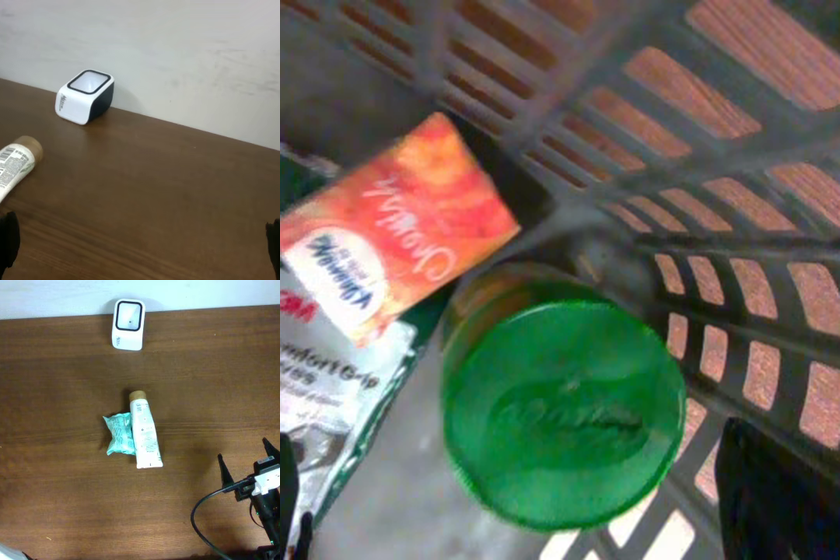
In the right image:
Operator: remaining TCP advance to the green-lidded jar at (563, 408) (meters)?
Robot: 0.023
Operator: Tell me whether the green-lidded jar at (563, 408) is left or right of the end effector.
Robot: right
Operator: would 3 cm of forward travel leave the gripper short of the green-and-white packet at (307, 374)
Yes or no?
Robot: yes
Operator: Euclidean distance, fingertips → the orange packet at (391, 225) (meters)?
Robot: 0.081
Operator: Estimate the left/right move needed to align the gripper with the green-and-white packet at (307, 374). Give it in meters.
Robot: 0.063 left
